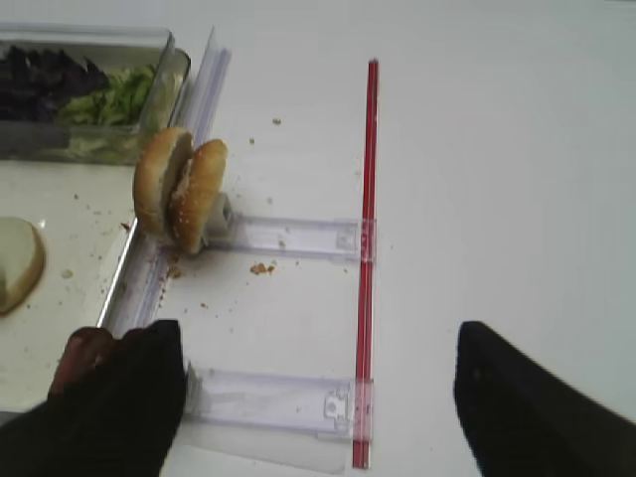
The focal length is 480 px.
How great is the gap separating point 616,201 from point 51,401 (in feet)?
1.516

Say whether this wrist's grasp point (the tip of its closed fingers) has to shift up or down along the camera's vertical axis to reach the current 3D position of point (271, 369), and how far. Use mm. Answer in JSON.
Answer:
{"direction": "down", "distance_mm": 70}

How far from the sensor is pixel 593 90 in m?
0.506

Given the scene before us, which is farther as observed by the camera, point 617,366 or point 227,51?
point 227,51

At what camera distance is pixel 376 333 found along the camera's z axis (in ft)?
1.177

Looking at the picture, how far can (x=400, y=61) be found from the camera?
0.535m

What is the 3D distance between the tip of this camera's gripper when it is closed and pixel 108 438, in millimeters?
52

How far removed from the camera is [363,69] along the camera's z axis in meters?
0.527

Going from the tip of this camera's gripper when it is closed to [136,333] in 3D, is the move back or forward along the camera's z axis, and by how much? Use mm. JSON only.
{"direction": "forward", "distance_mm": 184}

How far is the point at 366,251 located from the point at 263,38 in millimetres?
303

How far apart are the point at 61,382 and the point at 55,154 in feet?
0.819

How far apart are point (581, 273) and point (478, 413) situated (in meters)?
0.332

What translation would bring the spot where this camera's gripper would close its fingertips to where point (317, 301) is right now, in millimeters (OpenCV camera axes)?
(-2, 27, 254)

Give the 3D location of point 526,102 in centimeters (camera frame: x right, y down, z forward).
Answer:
(20.9, -12.3, 49.7)

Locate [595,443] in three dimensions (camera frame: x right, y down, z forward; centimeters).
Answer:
(3.9, 3.1, 6.9)

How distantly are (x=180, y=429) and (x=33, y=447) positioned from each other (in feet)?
0.917

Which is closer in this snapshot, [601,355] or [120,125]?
[601,355]

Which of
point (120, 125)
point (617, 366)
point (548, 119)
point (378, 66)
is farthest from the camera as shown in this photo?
point (378, 66)

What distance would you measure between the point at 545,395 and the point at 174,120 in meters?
0.441

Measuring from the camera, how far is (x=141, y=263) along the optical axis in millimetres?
391

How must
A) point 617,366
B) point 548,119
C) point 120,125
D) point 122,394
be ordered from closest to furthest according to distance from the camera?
point 122,394
point 617,366
point 120,125
point 548,119

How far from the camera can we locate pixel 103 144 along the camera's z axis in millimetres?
430

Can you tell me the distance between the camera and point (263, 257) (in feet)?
1.295

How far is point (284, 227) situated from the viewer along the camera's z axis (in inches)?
16.18

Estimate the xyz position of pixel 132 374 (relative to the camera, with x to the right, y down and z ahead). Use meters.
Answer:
(-0.035, 0.028, 0.091)

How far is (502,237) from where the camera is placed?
0.406 m
